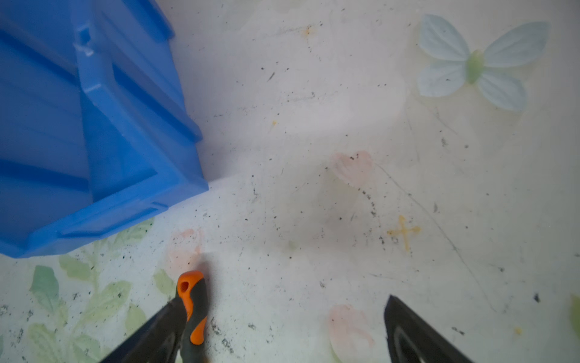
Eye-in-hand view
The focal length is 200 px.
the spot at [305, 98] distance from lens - 20 centimeters.
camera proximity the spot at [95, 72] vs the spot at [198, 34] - The spot at [95, 72].
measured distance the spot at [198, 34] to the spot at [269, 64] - 10 centimeters.
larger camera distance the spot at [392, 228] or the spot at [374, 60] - The spot at [374, 60].
